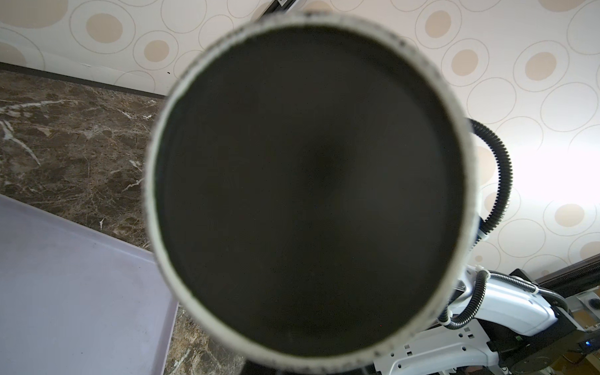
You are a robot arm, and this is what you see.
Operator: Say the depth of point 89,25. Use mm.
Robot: 397 mm
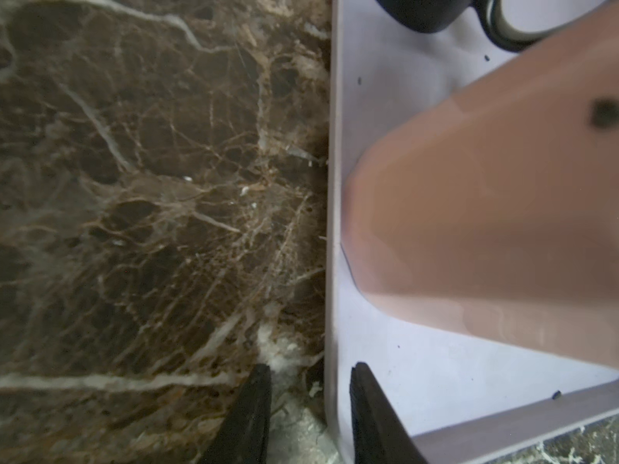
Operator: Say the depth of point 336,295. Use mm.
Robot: 106 mm
